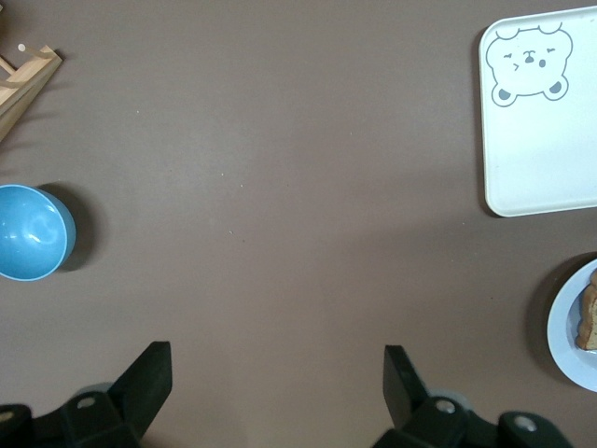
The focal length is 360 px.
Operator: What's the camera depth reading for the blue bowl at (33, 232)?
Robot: The depth is 53.0 centimetres.
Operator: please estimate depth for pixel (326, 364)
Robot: Close to 57.0 centimetres.
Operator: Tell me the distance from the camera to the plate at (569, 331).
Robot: Roughly 53.7 centimetres.
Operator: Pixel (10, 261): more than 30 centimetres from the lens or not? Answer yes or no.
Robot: yes
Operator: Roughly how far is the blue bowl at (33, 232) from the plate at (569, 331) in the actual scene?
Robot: 81.3 centimetres
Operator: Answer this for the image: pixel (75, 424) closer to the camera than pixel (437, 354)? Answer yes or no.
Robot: yes
